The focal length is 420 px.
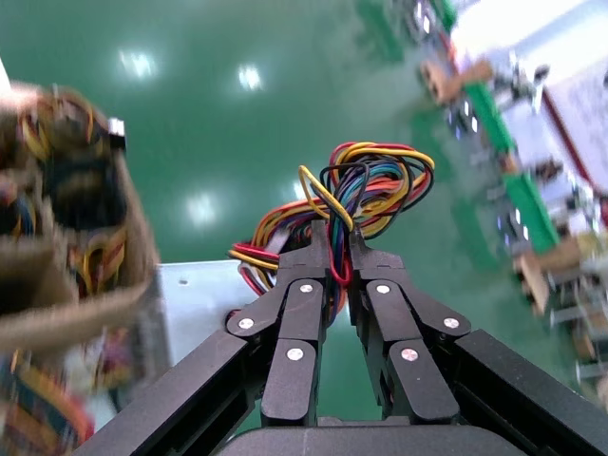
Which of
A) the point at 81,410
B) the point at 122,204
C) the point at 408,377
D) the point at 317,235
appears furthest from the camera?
the point at 122,204

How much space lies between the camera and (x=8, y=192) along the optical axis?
0.393 m

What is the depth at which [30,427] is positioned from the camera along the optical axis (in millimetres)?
336

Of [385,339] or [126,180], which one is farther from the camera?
[126,180]

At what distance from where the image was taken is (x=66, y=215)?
1.451 feet

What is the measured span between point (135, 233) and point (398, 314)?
41.3 cm

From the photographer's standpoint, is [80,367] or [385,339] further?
[80,367]

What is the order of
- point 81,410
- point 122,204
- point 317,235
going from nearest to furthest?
point 317,235, point 81,410, point 122,204

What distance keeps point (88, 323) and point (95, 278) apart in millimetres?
53

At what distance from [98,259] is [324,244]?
364 mm

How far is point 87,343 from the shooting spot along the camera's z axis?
0.409 m

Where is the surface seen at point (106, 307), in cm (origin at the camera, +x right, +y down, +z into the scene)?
(-19.1, 7.7, 40.1)

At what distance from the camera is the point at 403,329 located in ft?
0.317

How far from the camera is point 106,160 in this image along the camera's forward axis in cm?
46.3

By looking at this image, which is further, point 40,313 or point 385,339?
point 40,313

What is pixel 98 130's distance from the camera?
45.8 centimetres

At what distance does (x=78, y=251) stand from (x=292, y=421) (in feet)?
1.345

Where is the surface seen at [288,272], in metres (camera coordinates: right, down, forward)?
(-0.005, 0.013, 0.124)

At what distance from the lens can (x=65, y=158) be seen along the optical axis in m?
0.437

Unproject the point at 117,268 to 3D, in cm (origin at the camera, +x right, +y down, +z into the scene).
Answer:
(-20.2, 4.4, 44.8)

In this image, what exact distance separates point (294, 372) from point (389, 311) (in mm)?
33

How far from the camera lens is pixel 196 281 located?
0.847 ft

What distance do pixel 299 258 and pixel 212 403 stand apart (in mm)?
56
